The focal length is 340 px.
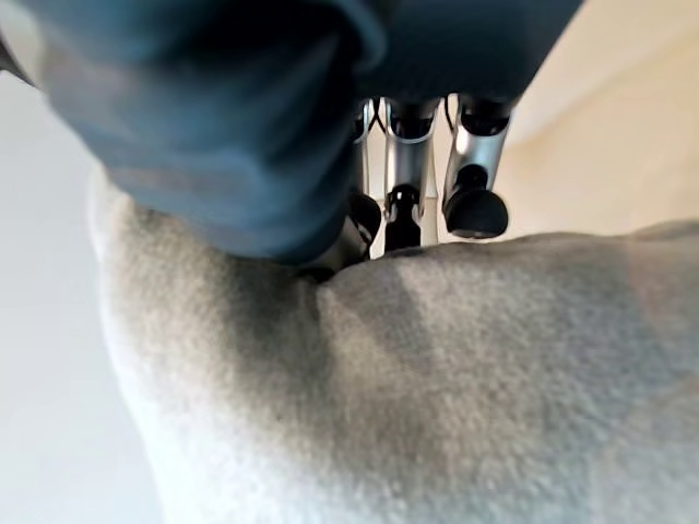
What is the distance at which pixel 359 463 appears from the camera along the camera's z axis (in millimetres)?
61

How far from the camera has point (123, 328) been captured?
7.0 centimetres

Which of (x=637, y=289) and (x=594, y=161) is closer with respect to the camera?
(x=637, y=289)

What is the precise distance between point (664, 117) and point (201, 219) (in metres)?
0.415

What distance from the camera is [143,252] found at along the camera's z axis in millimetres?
72

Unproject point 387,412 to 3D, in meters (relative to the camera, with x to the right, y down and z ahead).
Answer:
(0.010, 0.026, 0.067)

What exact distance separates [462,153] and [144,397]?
0.441 feet

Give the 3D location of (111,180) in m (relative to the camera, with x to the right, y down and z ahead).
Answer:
(-0.043, -0.019, 0.067)

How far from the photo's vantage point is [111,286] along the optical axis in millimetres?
73

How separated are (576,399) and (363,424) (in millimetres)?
38

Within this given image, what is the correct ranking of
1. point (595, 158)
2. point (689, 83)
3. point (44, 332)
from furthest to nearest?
point (44, 332), point (595, 158), point (689, 83)

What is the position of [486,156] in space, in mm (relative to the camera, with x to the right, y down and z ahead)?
(60, -48, 136)

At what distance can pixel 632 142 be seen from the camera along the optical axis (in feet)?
1.068

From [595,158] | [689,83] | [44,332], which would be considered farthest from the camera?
[44,332]

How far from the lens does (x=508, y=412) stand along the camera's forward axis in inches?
2.47

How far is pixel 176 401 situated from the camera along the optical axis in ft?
0.218

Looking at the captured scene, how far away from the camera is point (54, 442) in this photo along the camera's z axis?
571 millimetres

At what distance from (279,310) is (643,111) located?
0.415 meters

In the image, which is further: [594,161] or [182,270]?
[594,161]

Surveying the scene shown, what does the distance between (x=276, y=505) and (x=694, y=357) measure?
7.6cm

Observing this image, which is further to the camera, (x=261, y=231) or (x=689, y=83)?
(x=689, y=83)

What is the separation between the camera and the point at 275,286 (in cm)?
7.6
